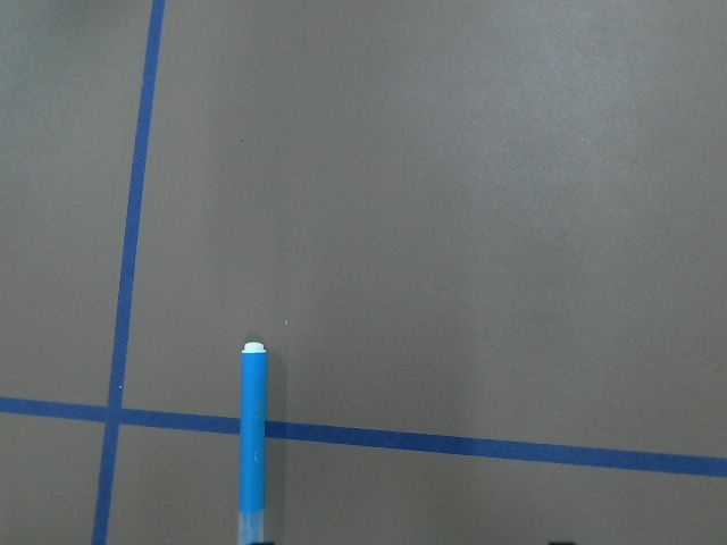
How far away does the blue pen seen at [252, 442] sit from the point where this was shot, in inches?
Answer:
Roughly 12.2 inches
How far away does the spot at [307, 217] sit from the point where this was shot, in inches?
Answer:
Roughly 13.3 inches
How far away does the spot at [484, 21] sit from the point where this was shot, in inches?
Answer:
Roughly 13.3 inches
How far away does the spot at [695, 206] sit from the point where this was shot, in inches?
Answer:
Roughly 11.9 inches
How far away does the spot at [323, 224] sit from the point where this was shot, in inches?
Answer:
Roughly 13.2 inches
